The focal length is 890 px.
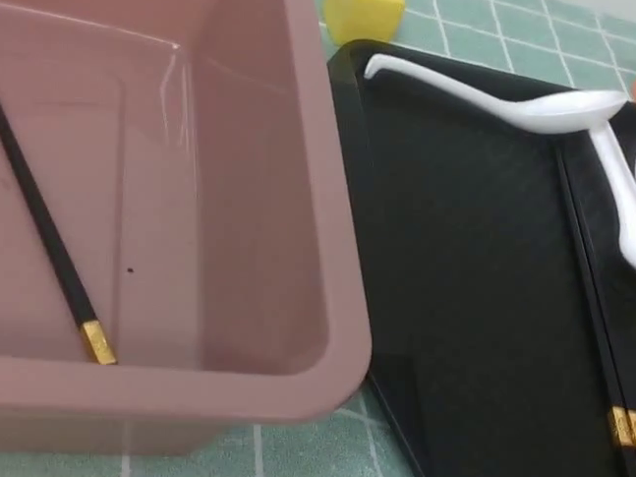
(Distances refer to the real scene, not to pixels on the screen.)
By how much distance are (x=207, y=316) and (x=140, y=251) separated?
4.1 centimetres

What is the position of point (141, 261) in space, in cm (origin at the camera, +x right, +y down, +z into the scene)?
(-7.3, 1.0, 37.1)

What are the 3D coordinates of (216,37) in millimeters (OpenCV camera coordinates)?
(-49, -97, 440)

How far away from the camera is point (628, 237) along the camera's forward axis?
47.3cm

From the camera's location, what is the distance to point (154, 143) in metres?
0.419

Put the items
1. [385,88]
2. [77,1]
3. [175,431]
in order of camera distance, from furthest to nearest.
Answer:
[385,88] → [77,1] → [175,431]

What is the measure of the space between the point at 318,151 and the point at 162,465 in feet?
0.411

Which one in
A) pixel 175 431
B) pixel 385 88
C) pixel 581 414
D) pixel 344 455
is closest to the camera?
pixel 175 431

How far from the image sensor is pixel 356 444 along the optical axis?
1.126 feet

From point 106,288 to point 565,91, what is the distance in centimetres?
32.9

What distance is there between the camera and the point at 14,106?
1.319 ft

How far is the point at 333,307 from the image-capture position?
275mm

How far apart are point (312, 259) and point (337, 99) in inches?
8.08

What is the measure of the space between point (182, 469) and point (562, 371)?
0.188 m

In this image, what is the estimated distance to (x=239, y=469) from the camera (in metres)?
0.324

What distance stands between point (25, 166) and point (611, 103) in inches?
13.11

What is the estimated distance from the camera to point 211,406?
9.35 inches

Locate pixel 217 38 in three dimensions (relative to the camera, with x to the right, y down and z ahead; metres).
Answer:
(-0.048, -0.096, 0.440)

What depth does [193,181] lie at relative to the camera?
0.411 m

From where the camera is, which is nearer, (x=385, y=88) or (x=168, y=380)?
(x=168, y=380)

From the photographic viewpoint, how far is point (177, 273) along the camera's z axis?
0.372m

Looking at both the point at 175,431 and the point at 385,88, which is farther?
the point at 385,88

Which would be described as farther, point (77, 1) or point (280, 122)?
point (77, 1)
